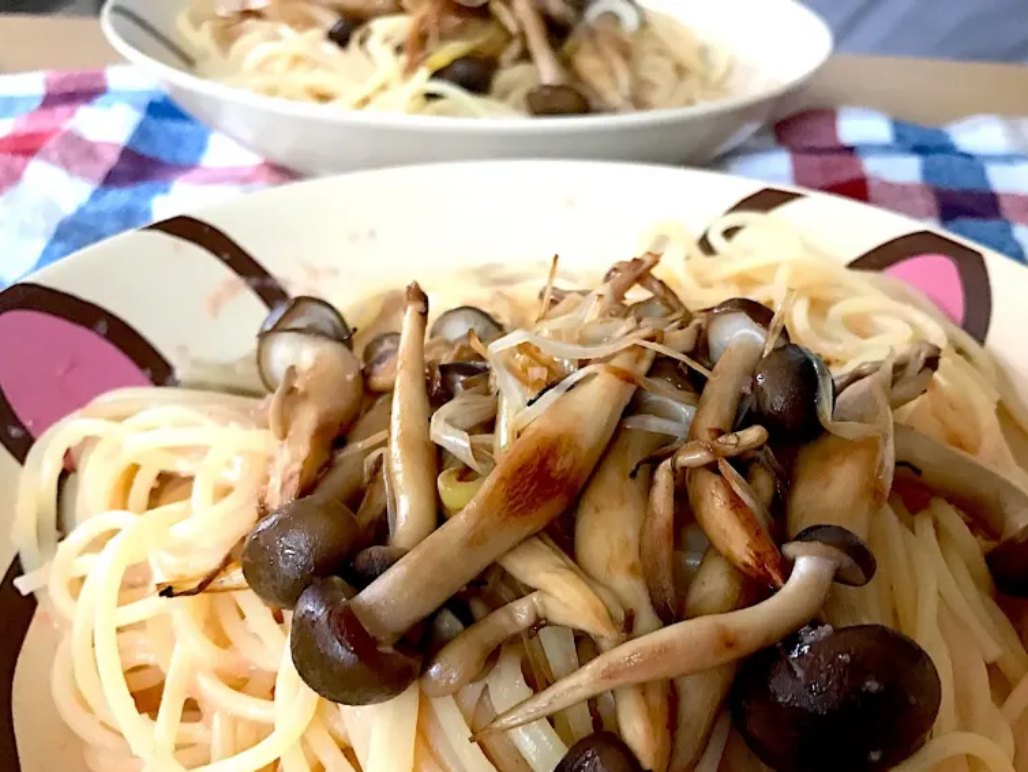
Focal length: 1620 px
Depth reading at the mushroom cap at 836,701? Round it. That's 8 inches.
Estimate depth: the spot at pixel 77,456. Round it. The depth is 10 inches.
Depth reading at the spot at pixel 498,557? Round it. Close to 8 inches.
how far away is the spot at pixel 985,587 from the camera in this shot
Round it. The camera is 9 inches from the spot at pixel 985,587.
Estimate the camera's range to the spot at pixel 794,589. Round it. About 8 inches.
